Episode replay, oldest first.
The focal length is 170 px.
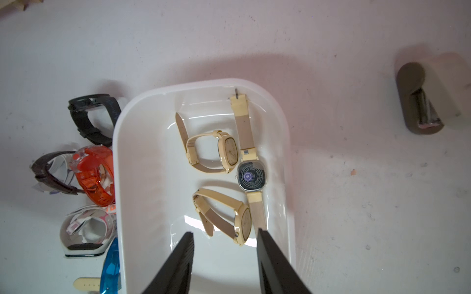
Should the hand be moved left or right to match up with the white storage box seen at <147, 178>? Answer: Hmm, left.
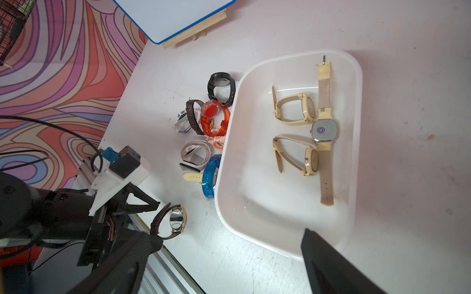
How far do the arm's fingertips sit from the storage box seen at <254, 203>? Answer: 187 millimetres, roughly.
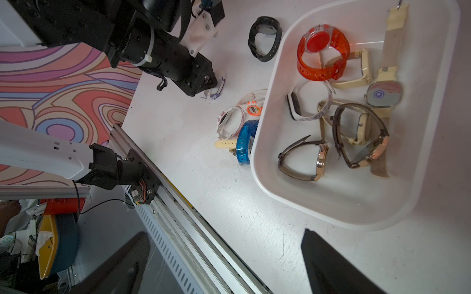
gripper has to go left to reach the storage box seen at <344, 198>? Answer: No
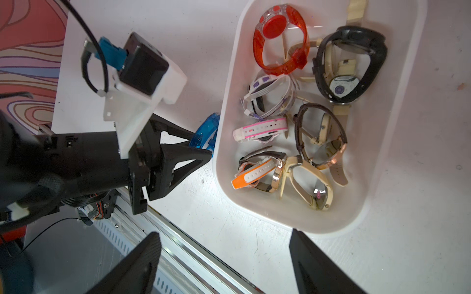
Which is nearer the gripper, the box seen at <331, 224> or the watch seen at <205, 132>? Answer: The box is closer.
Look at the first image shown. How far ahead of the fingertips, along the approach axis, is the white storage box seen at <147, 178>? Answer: Close to 100 millimetres.
